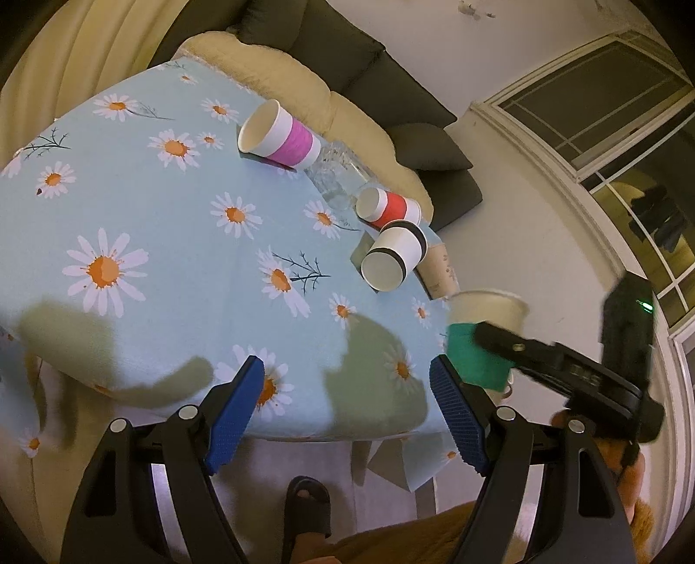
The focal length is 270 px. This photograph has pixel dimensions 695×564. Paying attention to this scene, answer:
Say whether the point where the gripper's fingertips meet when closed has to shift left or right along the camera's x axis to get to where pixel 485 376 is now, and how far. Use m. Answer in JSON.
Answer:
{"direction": "right", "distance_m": 0.102}

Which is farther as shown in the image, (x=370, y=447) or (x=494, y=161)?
(x=494, y=161)

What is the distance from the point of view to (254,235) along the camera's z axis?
233 mm

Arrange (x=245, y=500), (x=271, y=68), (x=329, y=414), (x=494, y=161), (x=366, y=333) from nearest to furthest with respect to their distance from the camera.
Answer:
(x=329, y=414)
(x=366, y=333)
(x=245, y=500)
(x=271, y=68)
(x=494, y=161)

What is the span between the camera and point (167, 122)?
20.0 cm

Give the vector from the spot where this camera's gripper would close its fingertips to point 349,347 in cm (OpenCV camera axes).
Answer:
(0.0, 2.0, 12.3)

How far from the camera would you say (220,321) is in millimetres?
170

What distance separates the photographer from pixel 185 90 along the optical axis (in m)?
0.242

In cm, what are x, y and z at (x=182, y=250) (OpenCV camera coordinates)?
(-12.4, -3.0, 17.0)

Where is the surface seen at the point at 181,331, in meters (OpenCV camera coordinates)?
(-0.107, 0.026, 0.146)

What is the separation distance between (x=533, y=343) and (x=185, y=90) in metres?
0.482

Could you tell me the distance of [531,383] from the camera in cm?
65.0

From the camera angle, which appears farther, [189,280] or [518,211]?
[518,211]

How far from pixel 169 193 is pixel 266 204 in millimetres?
107

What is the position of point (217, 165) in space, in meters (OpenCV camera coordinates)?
(-0.138, -0.130, 0.234)

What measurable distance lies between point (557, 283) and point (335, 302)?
0.797m

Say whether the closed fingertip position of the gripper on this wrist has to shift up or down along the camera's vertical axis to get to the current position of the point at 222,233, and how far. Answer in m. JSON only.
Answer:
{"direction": "up", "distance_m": 0.083}

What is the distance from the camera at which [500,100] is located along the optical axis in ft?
3.493

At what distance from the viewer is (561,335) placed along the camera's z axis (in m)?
0.618

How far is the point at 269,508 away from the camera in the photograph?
43.5 centimetres

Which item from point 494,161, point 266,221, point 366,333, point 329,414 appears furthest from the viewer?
point 494,161

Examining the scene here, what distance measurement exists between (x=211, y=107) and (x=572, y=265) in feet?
3.298

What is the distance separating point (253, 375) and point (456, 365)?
0.153 metres

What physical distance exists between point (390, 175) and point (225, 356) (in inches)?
34.64

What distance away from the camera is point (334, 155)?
33.3cm

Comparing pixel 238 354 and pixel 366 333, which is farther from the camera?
pixel 366 333

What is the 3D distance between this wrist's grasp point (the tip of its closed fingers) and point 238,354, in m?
0.085
